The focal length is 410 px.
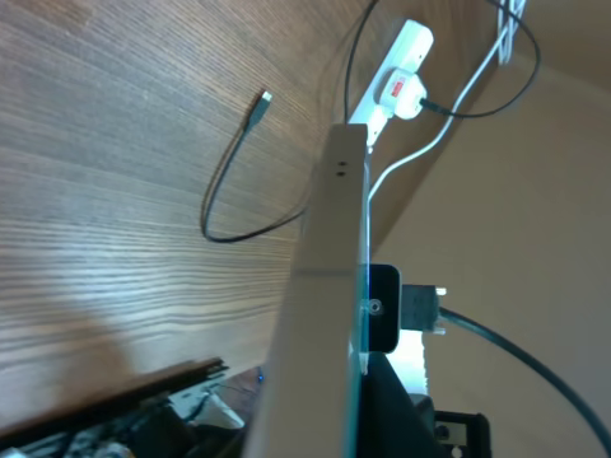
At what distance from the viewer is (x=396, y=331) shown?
0.627 ft

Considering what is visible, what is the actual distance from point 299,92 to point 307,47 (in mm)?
44

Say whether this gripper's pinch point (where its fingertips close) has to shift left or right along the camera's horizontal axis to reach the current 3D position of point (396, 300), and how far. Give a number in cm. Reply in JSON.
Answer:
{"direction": "right", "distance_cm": 3.8}

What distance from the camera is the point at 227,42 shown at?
31.4 centimetres

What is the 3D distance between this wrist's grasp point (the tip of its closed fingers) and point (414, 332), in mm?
122

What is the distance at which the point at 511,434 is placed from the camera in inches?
2.24

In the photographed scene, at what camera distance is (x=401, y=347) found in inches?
7.75

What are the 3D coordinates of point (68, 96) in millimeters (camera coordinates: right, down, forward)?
(-141, -79, 254)

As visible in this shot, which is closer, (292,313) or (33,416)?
(292,313)

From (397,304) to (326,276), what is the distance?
0.390 feet

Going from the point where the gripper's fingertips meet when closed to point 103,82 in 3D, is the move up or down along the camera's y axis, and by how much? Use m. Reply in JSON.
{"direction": "up", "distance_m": 0.125}

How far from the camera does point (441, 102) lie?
707 mm

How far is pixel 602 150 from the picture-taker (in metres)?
0.723

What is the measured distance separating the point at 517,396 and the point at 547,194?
0.396 meters

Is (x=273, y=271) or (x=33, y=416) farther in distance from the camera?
(x=273, y=271)

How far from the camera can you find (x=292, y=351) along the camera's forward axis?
0.232ft

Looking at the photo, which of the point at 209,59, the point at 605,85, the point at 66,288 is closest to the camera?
the point at 209,59

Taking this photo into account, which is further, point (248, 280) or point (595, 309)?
point (595, 309)

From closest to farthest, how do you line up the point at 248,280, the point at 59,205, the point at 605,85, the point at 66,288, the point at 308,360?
the point at 308,360 → the point at 59,205 → the point at 66,288 → the point at 248,280 → the point at 605,85

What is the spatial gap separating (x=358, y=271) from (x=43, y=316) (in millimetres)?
337

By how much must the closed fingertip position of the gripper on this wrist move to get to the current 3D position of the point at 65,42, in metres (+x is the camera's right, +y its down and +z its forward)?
(-0.138, -0.138, 0.141)

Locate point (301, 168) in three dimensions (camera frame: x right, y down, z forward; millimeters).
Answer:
(-4, -72, 493)

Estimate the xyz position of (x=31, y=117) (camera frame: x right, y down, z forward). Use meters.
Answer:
(-0.157, -0.064, 0.245)

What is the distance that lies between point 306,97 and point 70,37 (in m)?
0.228

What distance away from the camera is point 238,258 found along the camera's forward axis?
50.2 centimetres

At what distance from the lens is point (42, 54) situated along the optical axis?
9.12 inches

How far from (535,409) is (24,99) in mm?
888
